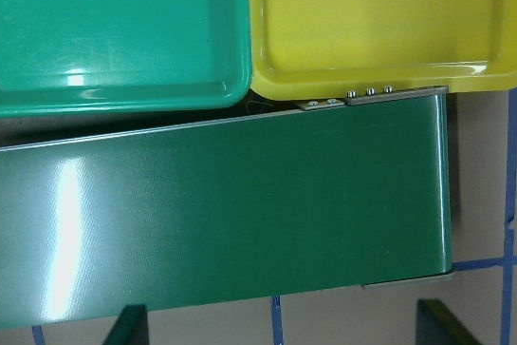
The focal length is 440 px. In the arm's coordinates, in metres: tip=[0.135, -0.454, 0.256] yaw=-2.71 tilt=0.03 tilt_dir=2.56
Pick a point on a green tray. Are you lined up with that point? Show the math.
Green tray: at (123, 17)
Where the gripper would land: (257, 191)
Gap right in the image ≈ -0.112 m
Gap up in the image ≈ 0.145 m
Image right, in the arm's axes = (cos(yaw), sin(yaw)) = (cos(-2.71), sin(-2.71)) = (-0.908, -0.418)
Image up, in the arm's axes = (-sin(yaw), cos(yaw)) = (0.418, -0.908)
Move = gap right · image right + gap up · image up = -0.112 · (-0.908, -0.418) + 0.145 · (0.418, -0.908) = (0.162, -0.085) m
Target = tip + move = (0.135, -0.454) + (0.162, -0.085) = (0.297, -0.539) m
Distance to move = √(0.162² + (-0.085)²) = 0.183 m
Lined up (within 0.02 m)? 0.183 ≥ 0.02, so no
